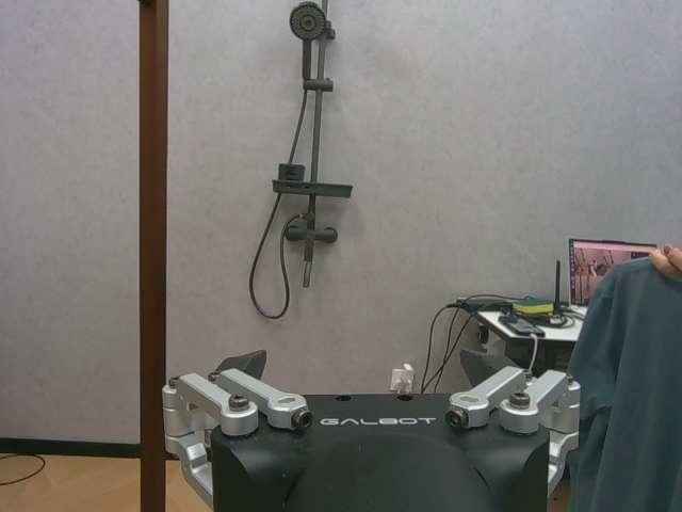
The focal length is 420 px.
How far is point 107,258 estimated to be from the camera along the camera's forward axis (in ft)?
5.106

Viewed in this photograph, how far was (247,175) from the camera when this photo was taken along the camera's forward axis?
1532 mm

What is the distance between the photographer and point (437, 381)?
1.623 m

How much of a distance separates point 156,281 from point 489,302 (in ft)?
3.361

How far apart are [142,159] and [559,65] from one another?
4.812 ft

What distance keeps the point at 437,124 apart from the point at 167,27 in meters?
1.007

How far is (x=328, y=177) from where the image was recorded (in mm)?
1540

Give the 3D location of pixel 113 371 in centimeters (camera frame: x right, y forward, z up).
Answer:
(-88.6, 161.0, -42.2)

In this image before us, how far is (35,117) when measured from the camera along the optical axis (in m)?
1.492

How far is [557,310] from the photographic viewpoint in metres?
1.334

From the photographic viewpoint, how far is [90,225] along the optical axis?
60.66 inches

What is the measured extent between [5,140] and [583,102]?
82.80 inches

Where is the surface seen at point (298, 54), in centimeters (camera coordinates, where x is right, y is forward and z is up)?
(-15.6, 148.4, 73.7)

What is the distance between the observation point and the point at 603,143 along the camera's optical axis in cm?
154.6

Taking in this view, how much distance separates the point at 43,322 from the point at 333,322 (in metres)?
1.103

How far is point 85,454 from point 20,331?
1.791 ft

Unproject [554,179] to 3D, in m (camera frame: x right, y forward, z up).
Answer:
(0.791, 1.559, 0.309)

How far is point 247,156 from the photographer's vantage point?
152.3 cm
